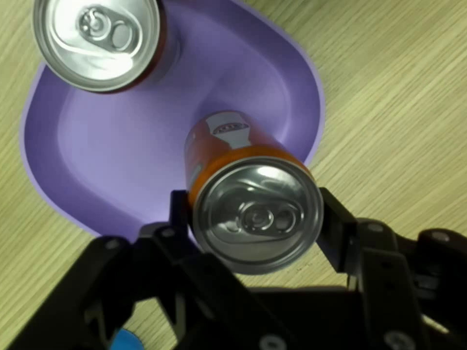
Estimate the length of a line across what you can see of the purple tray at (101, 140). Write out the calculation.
True span ≈ 20.2 cm
Edges: (27, 173), (303, 52)
Span in pixels = √((303 − 27)² + (173 − 52)²) = 301 px
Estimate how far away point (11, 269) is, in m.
0.309
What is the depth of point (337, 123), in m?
0.264
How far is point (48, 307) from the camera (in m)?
0.090
